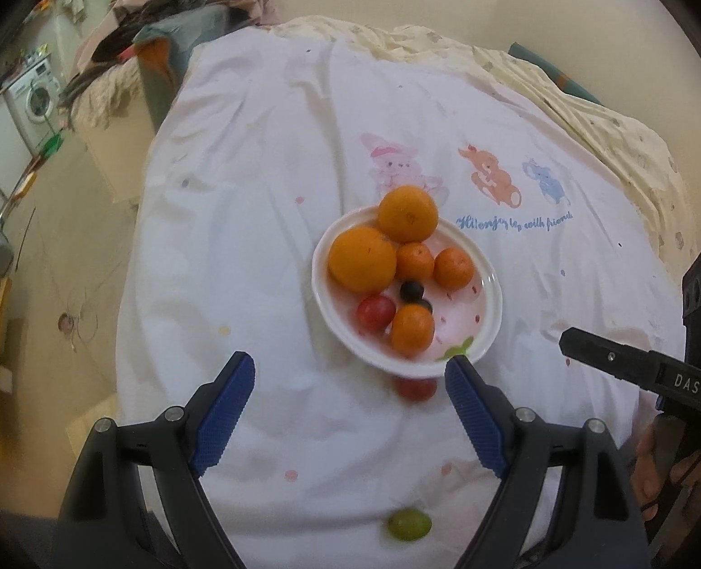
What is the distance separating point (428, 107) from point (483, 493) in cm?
63.1

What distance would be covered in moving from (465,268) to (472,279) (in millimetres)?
29

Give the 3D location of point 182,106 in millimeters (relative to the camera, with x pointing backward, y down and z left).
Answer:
(-296, -264, 249)

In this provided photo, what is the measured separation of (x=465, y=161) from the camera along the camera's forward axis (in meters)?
0.403

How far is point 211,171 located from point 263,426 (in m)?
0.274

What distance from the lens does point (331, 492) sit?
0.168m

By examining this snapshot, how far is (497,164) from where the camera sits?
0.421 metres

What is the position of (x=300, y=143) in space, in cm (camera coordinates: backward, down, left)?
(-35.1, -19.8, 6.9)

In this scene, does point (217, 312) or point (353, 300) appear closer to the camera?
point (217, 312)

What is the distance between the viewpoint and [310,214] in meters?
0.299

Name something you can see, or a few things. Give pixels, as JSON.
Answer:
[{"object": "green grape", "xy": [410, 524]}]

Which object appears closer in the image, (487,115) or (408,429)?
(408,429)

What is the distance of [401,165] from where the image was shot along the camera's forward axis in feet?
1.228

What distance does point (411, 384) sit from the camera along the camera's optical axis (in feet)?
0.730

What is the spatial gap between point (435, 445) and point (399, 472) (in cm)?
4.1

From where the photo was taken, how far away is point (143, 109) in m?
0.454

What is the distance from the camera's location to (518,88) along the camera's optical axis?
2.305 feet
